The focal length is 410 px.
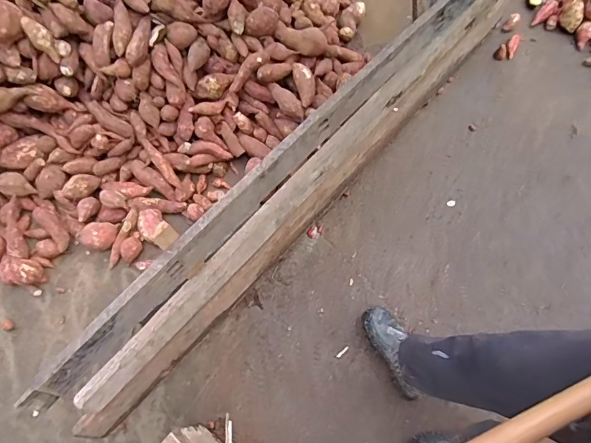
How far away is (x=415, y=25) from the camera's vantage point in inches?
53.19

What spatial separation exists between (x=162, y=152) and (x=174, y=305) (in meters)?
0.640

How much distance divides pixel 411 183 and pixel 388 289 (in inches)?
16.17

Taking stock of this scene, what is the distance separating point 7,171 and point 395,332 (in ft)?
4.694

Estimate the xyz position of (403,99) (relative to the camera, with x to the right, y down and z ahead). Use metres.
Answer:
(0.385, -0.426, 1.466)

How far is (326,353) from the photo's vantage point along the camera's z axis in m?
1.284

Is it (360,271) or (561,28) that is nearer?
(360,271)

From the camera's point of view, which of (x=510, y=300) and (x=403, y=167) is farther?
(x=403, y=167)

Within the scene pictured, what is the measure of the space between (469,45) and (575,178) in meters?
0.656

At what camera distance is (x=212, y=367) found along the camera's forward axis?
128.7 cm

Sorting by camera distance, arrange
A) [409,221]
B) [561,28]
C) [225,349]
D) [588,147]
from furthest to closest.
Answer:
[561,28] > [588,147] > [409,221] > [225,349]

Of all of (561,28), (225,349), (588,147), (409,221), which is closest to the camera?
(225,349)

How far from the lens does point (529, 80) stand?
169.9 centimetres

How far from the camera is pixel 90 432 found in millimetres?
1115

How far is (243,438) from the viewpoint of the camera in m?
1.207

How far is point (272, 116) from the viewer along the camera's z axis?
156.5cm

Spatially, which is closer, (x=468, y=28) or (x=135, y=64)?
(x=135, y=64)

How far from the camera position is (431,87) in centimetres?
158.9

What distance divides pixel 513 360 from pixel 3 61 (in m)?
1.696

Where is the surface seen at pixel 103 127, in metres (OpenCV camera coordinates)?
(-0.665, -0.323, 1.459)

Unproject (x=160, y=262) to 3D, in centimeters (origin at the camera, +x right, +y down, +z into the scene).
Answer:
(-32.5, 10.1, 98.9)

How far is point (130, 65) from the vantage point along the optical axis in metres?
1.413

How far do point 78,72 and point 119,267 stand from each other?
0.682 meters
